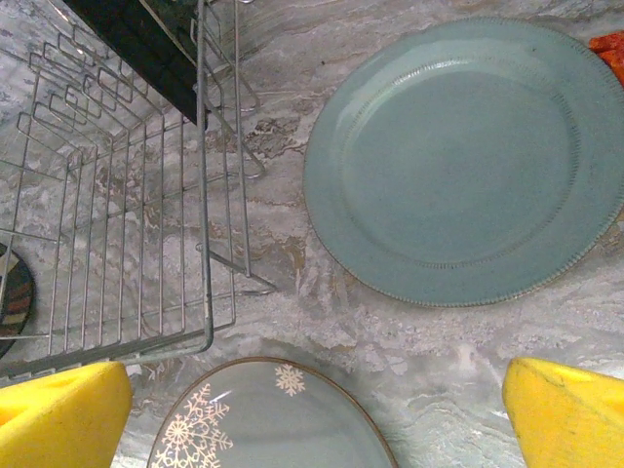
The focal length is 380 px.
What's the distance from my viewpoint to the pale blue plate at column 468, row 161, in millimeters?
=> Approximately 280 mm.
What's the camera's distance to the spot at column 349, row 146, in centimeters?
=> I'd say 31.9 cm.
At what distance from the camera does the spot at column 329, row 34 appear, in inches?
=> 14.8 in or so.
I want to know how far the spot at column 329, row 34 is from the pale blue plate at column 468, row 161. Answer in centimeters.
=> Around 20.0 cm, point to point.
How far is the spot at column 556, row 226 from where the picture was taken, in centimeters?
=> Looks like 23.8 cm.
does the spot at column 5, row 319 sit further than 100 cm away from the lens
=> no
